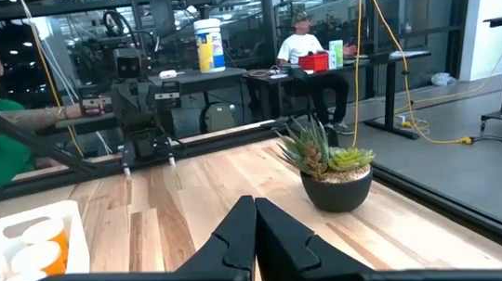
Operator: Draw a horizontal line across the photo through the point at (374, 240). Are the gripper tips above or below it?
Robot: The gripper tips appear above the point at (374, 240) in the photo.
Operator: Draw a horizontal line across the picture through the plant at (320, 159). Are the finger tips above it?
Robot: No.
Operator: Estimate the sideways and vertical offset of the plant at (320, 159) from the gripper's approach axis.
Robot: Move 11.8 centimetres right and 9.8 centimetres down.
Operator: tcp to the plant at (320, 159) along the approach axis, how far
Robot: Close to 30.0 centimetres.
